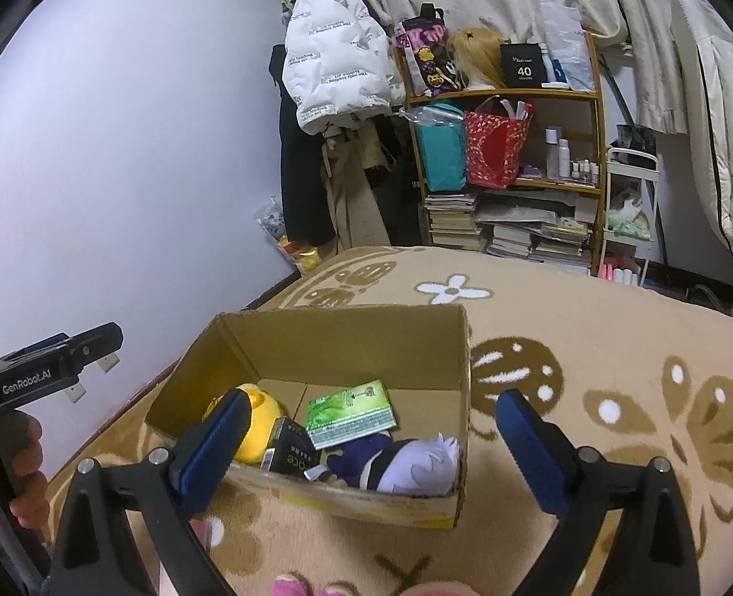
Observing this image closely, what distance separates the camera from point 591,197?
0.794 meters

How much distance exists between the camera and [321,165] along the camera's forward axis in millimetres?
1037

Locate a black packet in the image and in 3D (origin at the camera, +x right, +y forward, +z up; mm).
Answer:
[288, 453], at (-64, 214, -124)

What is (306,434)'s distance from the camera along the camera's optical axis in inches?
9.50

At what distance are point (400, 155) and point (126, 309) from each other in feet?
4.143

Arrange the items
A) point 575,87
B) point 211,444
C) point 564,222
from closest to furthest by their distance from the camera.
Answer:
point 211,444, point 575,87, point 564,222

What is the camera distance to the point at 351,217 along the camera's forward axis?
119.4cm

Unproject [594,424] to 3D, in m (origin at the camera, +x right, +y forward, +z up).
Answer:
(0.212, 0.203, -0.116)

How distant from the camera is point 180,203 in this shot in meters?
0.956

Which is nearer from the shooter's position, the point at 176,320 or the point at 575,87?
the point at 575,87

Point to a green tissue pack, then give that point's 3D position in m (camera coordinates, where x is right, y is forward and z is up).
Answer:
[349,413], at (-0.014, 0.240, -0.096)

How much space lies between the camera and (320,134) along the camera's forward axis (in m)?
0.977

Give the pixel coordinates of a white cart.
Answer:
(629, 216)

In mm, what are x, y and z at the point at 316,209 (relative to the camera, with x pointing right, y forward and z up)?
(-194, 1116, 341)

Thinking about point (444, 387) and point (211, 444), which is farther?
point (444, 387)

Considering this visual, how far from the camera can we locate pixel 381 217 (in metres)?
1.178

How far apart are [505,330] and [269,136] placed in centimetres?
126.6

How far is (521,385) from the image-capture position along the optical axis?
0.267 meters

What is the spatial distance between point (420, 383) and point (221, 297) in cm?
113.6

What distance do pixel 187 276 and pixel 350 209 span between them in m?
0.713

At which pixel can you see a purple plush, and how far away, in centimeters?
[403,465], 17.9 centimeters

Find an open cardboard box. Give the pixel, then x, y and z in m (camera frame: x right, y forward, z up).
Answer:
(355, 332), at (-0.010, 0.262, -0.030)

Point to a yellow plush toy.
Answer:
(261, 421)
